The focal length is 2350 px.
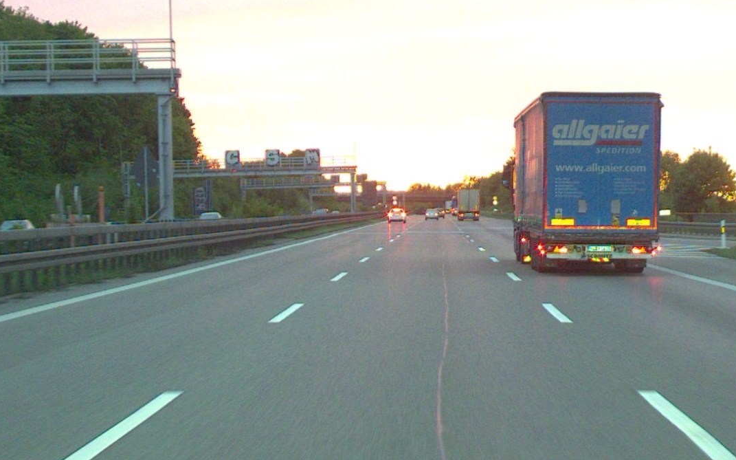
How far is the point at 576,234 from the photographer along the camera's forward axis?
5059cm

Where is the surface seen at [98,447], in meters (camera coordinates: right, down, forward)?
(-1.69, 1.36, 14.85)

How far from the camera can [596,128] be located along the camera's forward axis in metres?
50.5

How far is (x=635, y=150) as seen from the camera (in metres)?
50.5

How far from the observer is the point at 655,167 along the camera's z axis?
50489 millimetres

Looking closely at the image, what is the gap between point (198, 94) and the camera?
77187mm

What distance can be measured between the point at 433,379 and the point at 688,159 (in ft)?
99.0

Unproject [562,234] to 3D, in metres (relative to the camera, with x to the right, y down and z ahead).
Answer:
(4.36, 0.09, 52.68)

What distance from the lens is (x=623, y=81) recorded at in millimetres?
50542

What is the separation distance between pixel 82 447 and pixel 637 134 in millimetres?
36505

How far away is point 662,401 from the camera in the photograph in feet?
60.2

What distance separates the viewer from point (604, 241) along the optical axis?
50.6m

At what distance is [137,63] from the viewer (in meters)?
77.1

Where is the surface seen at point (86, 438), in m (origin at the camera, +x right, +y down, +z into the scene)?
(-1.85, 1.36, 15.53)
